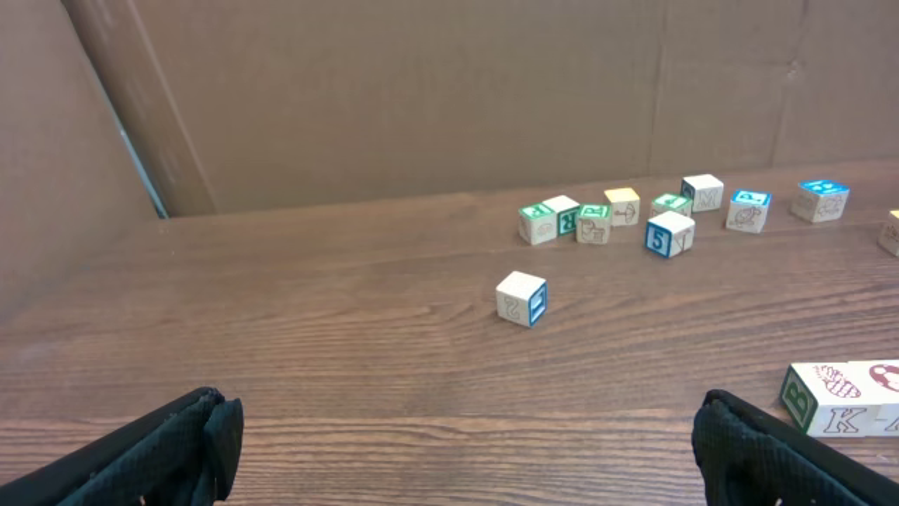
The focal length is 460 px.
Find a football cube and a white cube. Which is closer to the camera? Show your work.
Football cube: at (669, 226), depth ≈ 41.2 cm
White cube: at (523, 295), depth ≈ 35.4 cm
Depths: 35.4 < 41.2
Closer to the camera: white cube
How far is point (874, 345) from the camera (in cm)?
30.2
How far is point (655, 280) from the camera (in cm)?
39.6
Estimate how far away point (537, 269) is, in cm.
43.5
